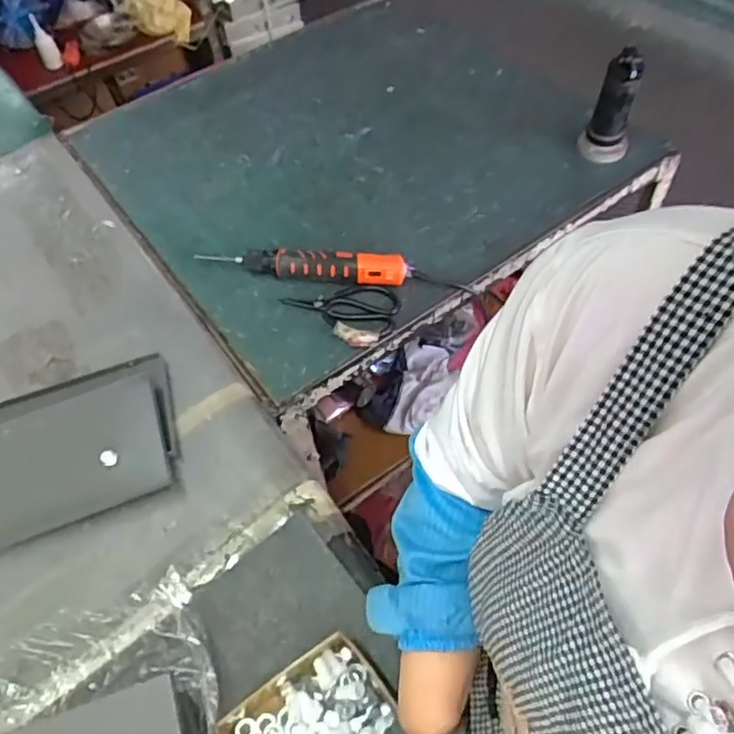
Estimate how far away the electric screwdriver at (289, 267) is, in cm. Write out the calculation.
Opposite edges: (195, 259), (410, 271)
Physical size parallel to the image plane ≈ 30.8 cm
Size in pixels = √((410 - 195)² + (271 - 259)²) = 215 px
Focal length ≈ 600 px
Distance = focal length × physical size / size in pixels = 600 × 30.8 / 215 = 86.0 cm
